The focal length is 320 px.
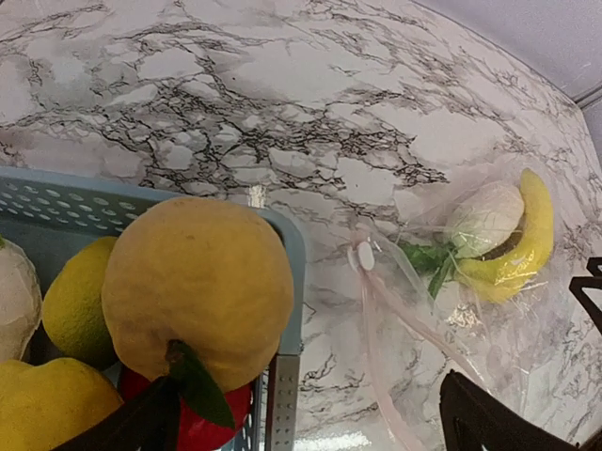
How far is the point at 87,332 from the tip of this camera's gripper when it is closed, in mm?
107

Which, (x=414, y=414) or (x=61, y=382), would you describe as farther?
(x=414, y=414)

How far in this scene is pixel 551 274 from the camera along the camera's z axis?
0.334 meters

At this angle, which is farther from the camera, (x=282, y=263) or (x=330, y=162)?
(x=330, y=162)

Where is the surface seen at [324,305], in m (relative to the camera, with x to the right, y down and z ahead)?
(0.013, 0.055, 0.231)

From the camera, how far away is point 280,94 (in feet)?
0.869

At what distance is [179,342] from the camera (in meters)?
0.087

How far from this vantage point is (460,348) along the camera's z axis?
10.23 inches

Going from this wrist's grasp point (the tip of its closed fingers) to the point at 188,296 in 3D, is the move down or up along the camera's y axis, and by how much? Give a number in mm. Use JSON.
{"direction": "up", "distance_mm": 34}

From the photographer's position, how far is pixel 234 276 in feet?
0.308

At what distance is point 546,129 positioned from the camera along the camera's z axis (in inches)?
16.72

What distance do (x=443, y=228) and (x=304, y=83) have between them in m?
0.191

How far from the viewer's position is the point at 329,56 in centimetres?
29.6

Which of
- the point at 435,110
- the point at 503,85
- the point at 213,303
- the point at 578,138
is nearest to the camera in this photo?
the point at 213,303

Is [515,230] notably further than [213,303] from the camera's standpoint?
Yes

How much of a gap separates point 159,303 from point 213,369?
0.027 meters

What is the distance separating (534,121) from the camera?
0.414m

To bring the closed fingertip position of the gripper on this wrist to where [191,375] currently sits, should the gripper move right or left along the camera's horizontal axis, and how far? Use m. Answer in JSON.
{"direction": "left", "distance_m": 0.036}

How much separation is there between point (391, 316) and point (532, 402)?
0.810 ft

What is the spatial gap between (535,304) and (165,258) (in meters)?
0.397

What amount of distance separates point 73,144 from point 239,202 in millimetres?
146

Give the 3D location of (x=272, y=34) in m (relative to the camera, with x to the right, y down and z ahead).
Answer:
(-0.035, -0.203, 0.282)

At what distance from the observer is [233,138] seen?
0.241 m

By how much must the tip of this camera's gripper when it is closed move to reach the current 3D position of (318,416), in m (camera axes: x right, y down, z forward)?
(0.007, 0.083, 0.114)

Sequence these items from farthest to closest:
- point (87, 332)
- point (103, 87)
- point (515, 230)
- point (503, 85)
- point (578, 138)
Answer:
point (578, 138) > point (503, 85) > point (515, 230) > point (103, 87) > point (87, 332)

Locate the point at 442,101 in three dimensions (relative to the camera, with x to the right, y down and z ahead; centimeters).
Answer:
(16.2, -15.6, 33.5)
